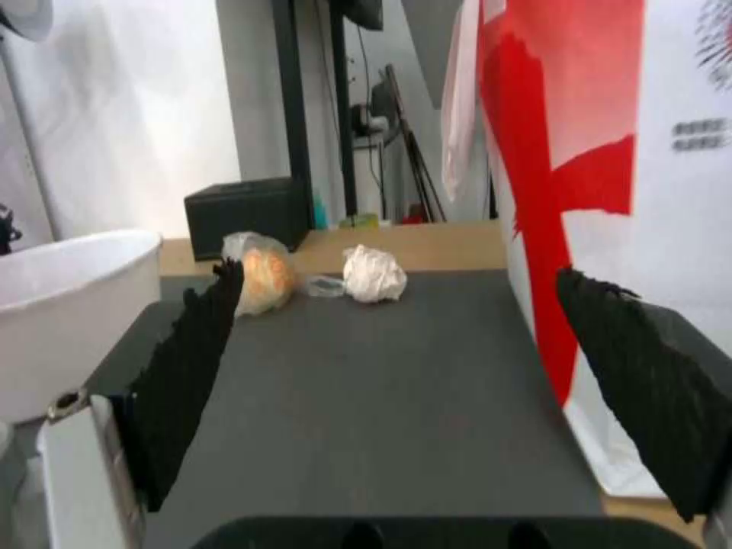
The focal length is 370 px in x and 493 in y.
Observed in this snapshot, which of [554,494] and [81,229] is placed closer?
[554,494]

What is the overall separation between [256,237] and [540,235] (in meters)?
0.38

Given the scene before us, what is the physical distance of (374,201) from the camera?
6.445 feet

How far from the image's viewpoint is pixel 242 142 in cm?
84.9

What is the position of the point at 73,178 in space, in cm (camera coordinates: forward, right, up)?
(89.4, -71.9, 17.7)

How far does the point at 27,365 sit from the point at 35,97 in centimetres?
80.8

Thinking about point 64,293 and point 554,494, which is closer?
point 554,494

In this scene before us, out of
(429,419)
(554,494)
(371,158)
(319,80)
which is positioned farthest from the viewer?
(371,158)

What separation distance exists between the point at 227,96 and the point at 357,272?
515 millimetres

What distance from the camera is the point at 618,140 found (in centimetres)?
20.3

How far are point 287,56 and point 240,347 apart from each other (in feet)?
2.04

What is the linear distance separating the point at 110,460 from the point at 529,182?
26.4cm

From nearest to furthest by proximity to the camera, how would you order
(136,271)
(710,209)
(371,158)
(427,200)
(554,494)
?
1. (710,209)
2. (554,494)
3. (136,271)
4. (371,158)
5. (427,200)

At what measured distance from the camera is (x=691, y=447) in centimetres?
7.6

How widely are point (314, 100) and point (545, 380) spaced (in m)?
1.15

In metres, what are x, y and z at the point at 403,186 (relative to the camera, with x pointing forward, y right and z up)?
(2.928, 0.283, 0.527)

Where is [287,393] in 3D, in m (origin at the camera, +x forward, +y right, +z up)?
(0.364, -0.079, -0.087)

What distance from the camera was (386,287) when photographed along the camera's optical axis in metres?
0.47

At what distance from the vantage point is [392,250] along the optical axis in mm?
670

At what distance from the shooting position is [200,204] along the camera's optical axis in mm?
685

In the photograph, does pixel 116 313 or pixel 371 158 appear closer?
pixel 116 313

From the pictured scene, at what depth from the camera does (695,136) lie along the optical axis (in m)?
0.19

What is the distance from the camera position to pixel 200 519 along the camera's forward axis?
0.858 feet
